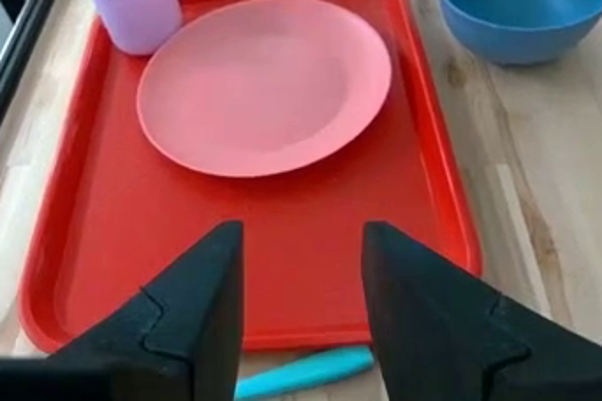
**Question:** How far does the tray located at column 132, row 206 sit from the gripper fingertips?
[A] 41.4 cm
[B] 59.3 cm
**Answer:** A

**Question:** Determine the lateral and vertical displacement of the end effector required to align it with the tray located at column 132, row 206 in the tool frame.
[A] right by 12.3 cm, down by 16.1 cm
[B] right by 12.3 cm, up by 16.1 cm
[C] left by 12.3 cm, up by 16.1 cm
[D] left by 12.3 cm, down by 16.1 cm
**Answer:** D

